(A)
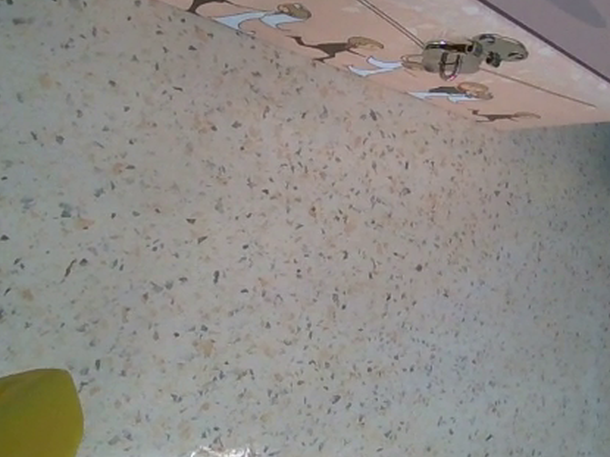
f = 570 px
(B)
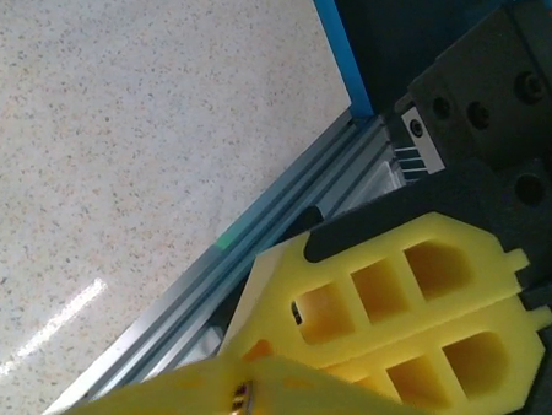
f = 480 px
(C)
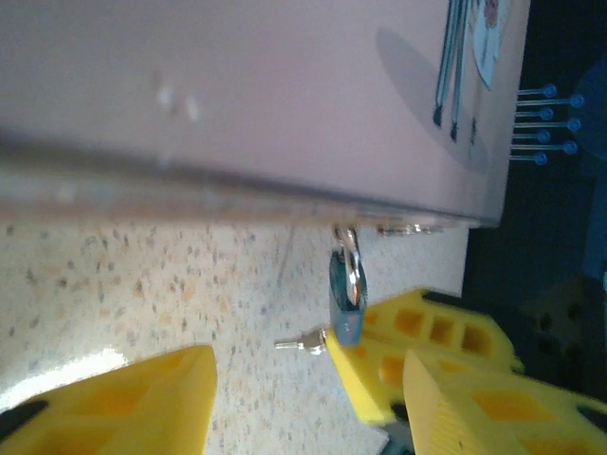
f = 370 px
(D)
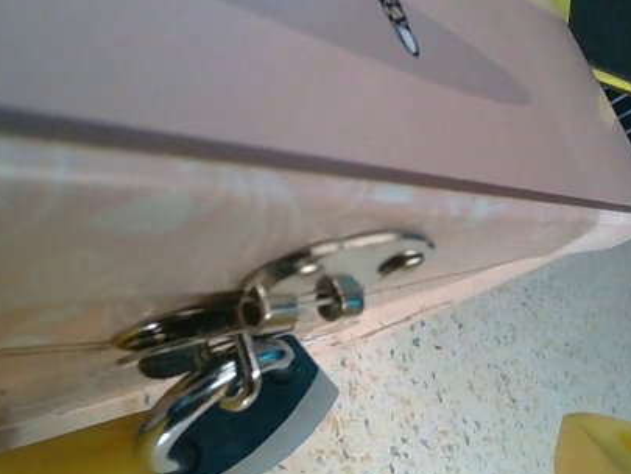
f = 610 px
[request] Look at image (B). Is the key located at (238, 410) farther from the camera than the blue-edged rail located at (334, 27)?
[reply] no
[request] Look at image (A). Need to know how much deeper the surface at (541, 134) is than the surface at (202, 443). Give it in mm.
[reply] 121
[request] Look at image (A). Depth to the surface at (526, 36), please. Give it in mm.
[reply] 165
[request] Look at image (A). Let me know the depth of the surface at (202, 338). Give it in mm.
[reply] 202
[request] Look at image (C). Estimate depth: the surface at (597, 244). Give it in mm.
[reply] 580
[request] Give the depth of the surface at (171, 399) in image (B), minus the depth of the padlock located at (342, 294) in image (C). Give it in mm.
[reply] -45
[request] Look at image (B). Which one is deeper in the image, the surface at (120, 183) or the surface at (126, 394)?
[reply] surface at (120, 183)
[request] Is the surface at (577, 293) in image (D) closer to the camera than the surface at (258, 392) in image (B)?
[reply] no
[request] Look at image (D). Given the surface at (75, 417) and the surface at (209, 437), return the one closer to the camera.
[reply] surface at (209, 437)
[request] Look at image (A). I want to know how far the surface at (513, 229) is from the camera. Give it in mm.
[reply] 311
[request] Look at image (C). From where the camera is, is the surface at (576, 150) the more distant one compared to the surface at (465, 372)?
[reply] yes
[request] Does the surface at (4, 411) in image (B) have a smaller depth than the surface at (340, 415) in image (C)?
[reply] no
